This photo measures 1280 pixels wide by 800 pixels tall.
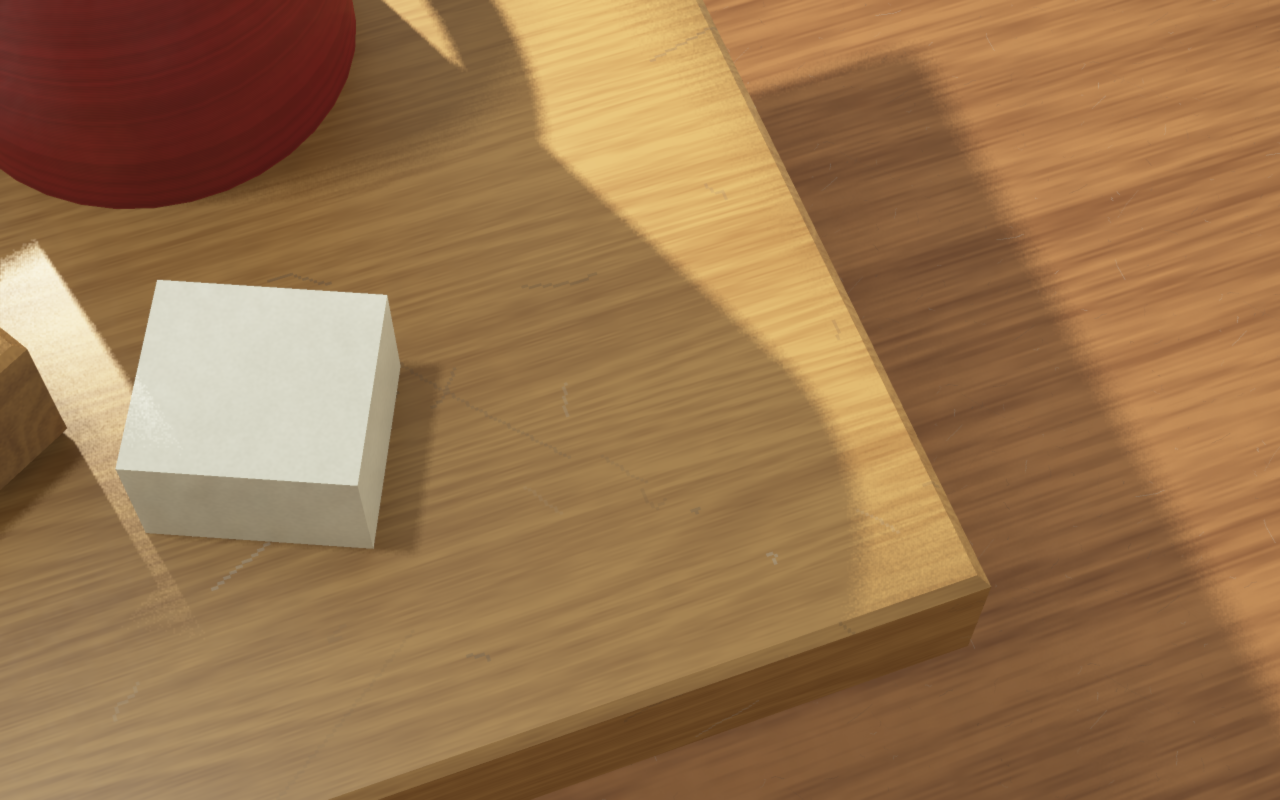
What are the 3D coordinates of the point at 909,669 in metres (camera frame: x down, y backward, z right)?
(0.134, -1.011, 0.134)

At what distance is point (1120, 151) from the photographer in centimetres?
116.5

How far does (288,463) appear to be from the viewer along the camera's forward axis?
1.044ft

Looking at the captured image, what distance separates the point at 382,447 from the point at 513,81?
83mm

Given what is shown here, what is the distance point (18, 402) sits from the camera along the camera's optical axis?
32.9cm

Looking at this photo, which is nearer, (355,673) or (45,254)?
(355,673)

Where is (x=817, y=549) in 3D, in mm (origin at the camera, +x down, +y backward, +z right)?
(25, -337, 29)

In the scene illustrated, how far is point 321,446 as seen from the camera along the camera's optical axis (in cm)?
32.0

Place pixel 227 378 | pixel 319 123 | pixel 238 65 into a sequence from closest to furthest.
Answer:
1. pixel 227 378
2. pixel 238 65
3. pixel 319 123

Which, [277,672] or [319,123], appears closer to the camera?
[277,672]

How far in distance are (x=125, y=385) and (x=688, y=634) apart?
0.351 ft

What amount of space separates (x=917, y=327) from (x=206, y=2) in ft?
2.653

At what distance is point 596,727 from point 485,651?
22mm

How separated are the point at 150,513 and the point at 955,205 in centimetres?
86.5

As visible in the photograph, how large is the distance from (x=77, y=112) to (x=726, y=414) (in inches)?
4.77

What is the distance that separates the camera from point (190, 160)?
360mm

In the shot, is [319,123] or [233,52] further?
[319,123]

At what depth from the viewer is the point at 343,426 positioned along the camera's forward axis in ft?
1.054

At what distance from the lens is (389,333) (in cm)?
33.8

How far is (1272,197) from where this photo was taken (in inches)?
45.31

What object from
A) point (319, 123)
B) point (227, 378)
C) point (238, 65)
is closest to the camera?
point (227, 378)

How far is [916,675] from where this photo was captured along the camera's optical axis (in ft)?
3.313

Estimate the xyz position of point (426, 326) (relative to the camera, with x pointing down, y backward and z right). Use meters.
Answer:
(-0.013, -0.358, -0.037)
